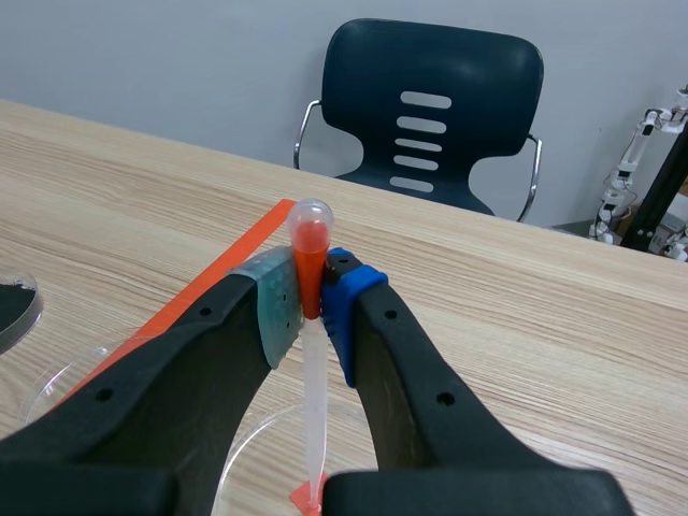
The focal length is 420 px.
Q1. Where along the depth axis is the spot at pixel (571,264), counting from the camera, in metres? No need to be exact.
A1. 0.35m

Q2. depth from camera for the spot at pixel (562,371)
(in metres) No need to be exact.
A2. 0.26m

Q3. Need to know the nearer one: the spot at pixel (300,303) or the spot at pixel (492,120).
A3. the spot at pixel (300,303)

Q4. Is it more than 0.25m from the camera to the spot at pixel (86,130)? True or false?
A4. true

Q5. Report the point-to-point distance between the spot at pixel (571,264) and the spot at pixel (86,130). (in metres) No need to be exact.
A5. 0.55m

